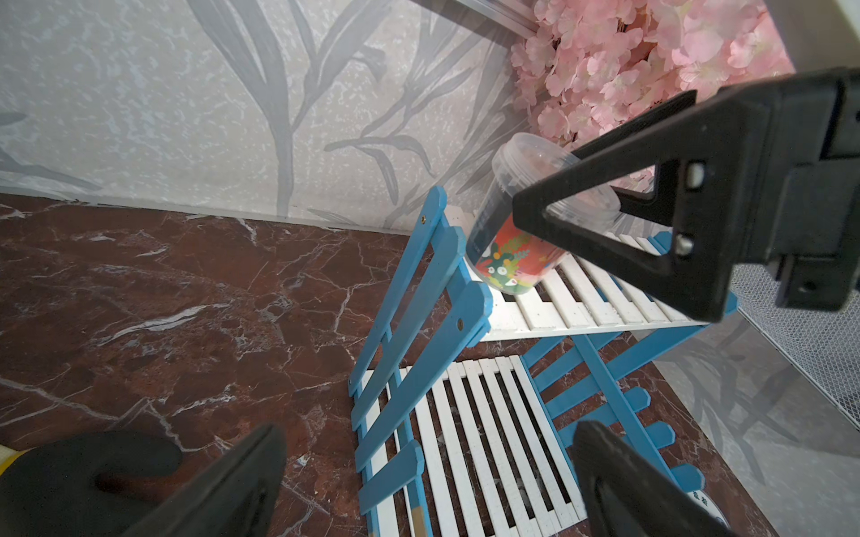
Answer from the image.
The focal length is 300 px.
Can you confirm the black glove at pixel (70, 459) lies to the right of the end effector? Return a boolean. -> False
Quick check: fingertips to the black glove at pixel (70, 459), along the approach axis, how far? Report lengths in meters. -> 0.091
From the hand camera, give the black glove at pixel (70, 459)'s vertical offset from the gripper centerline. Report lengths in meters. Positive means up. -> -0.154
